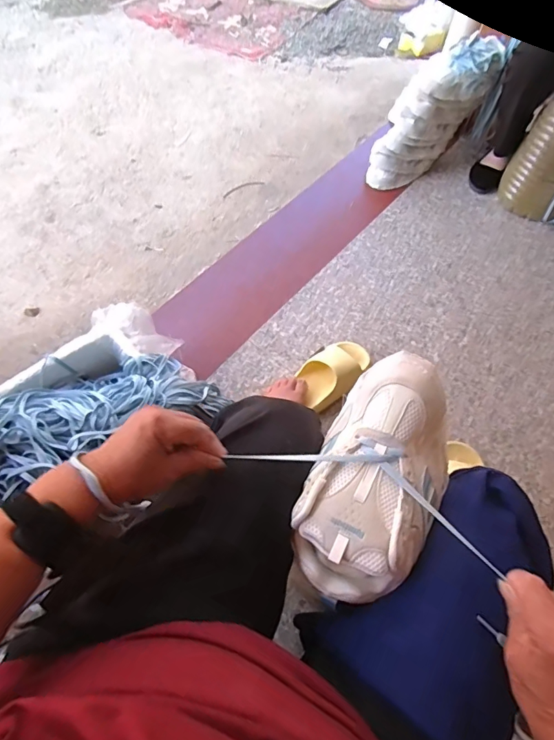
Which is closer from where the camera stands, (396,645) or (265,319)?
(396,645)

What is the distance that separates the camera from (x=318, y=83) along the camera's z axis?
1.603 metres

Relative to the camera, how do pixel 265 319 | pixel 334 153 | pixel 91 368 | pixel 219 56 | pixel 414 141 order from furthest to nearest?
1. pixel 219 56
2. pixel 334 153
3. pixel 414 141
4. pixel 265 319
5. pixel 91 368

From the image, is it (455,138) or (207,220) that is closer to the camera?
(207,220)

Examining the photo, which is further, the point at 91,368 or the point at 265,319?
the point at 265,319

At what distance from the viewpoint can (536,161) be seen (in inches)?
44.15

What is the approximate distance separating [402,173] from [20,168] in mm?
1158

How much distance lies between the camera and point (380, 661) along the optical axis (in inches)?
14.62

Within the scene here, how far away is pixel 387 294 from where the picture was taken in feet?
3.598

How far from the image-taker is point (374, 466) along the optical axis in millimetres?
420

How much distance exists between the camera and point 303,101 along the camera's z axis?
1540 millimetres

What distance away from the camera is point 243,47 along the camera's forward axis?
177.2cm

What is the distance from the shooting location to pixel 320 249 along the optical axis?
1154 mm

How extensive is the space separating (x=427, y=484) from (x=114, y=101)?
168.5cm

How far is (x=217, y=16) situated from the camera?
187.4 centimetres

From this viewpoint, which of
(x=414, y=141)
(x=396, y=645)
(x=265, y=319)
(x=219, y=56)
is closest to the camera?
(x=396, y=645)

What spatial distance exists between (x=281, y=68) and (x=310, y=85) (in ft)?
0.564

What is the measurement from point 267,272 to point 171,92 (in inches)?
37.34

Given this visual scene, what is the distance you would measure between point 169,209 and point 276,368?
60.6 centimetres

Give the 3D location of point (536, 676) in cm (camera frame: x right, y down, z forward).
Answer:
(18.1, 21.3, 31.3)

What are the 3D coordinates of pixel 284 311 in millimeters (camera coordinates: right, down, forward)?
(18, -138, 1064)

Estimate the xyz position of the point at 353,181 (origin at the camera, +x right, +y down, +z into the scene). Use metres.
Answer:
(0.217, -0.534, 1.275)

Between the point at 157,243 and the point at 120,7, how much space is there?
4.565ft
